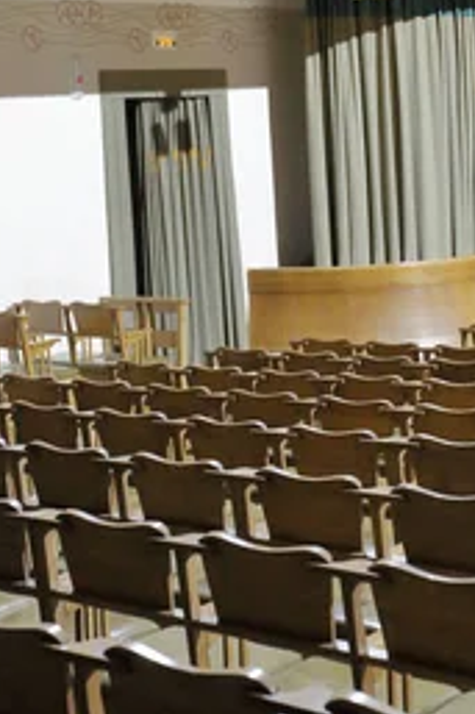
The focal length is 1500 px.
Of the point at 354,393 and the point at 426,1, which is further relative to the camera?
the point at 426,1

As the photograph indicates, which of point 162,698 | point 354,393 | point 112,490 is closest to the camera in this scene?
point 162,698

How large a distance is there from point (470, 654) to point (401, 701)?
0.50m

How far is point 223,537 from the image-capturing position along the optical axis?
338 centimetres

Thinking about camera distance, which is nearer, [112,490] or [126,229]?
[112,490]

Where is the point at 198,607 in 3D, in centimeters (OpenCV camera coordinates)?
(-9, 60, 372)

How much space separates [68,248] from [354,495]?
6.46m

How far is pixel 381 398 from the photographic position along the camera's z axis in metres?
6.58

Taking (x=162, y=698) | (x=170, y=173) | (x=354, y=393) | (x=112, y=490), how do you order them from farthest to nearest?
1. (x=170, y=173)
2. (x=354, y=393)
3. (x=112, y=490)
4. (x=162, y=698)

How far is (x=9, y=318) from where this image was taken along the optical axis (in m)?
8.58

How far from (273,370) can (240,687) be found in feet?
16.9

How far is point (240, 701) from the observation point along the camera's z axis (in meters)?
2.54

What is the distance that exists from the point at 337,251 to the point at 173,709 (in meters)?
9.08

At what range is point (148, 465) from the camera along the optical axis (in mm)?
4429

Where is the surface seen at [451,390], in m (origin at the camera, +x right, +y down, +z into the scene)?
(0.90, 0.14, 6.36)

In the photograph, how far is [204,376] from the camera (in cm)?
741

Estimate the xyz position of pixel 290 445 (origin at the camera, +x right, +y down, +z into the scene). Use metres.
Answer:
(0.18, 0.30, 5.18)

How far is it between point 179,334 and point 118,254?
1673 millimetres

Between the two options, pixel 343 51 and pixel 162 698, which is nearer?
pixel 162 698

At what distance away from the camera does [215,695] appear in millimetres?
2559

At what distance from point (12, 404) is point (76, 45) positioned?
4.96m

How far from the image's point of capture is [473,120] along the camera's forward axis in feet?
40.4

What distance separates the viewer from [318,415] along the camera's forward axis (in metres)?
5.84
